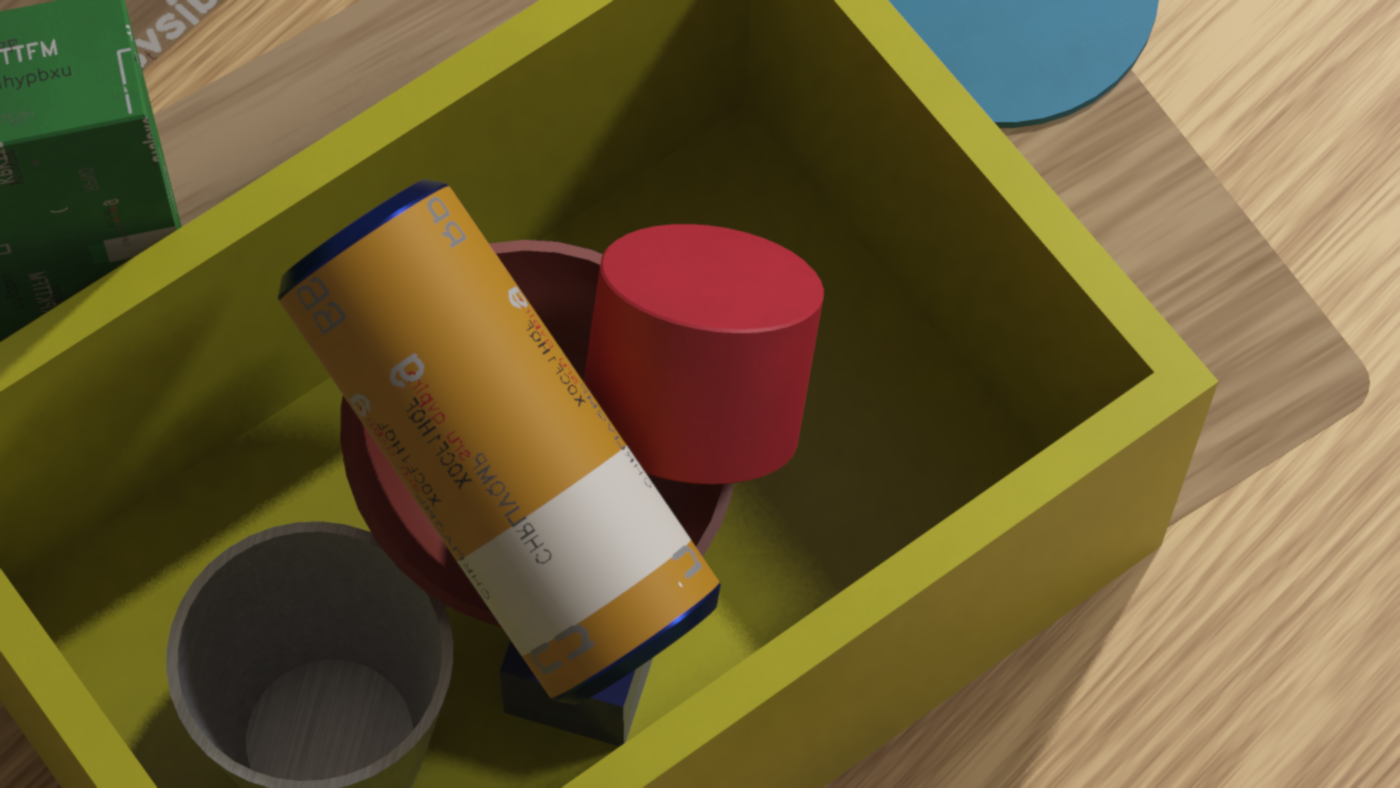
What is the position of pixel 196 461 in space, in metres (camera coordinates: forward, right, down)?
(1.110, -0.148, 0.020)

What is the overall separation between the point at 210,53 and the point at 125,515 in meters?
0.157

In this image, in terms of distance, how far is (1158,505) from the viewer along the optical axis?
1.067 metres

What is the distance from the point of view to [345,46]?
1.173 m

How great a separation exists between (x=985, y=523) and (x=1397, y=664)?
17.7cm

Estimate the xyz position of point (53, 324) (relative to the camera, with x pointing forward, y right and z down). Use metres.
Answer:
(1.001, -0.172, -0.018)

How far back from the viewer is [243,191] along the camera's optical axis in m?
1.018

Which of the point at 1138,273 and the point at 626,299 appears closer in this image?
the point at 626,299

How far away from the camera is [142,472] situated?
3.583ft

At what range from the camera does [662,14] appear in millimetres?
1071

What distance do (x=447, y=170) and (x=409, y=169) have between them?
0.019m

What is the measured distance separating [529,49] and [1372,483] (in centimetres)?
28.7

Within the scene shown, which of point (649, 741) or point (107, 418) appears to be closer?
point (649, 741)

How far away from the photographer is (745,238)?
101.4 centimetres

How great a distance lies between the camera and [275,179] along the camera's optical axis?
3.345 feet

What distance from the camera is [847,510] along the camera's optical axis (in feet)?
3.641

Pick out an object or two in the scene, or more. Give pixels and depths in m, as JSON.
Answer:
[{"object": "cylinder", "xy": [703, 350], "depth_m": 0.970}, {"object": "cup", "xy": [310, 661], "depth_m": 1.083}]

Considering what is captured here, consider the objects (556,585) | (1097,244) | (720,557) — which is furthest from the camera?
(720,557)
